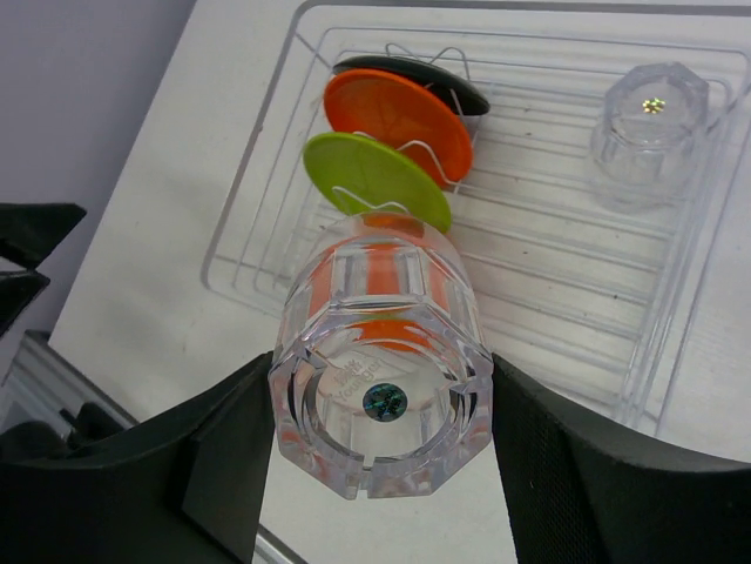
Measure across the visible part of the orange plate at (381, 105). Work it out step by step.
Physical size ≈ 14.0 cm
Edges: (328, 86), (471, 148)
Size in the image = √((471 - 328)² + (148 - 86)²) = 156 px
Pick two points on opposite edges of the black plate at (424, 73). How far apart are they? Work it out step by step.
Physical size ≈ 12.6 cm
Edges: (350, 58), (488, 103)
Size in the image = √((488 - 350)² + (103 - 58)²) = 145 px
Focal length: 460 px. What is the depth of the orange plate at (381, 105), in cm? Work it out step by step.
Distance = focal length × physical size / size in the image = 460 × 14.0 / 156 = 41.3 cm
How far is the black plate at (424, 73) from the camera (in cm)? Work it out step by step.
Distance = focal length × physical size / size in the image = 460 × 12.6 / 145 = 40.0 cm
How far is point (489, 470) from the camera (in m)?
0.420
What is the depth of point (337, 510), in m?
0.473
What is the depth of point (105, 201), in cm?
74.4
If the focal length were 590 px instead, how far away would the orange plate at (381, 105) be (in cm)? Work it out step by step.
Distance = focal length × physical size / size in the image = 590 × 14.0 / 156 = 52.9 cm
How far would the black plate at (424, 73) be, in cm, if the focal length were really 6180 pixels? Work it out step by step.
Distance = focal length × physical size / size in the image = 6180 × 12.6 / 145 = 537.0 cm
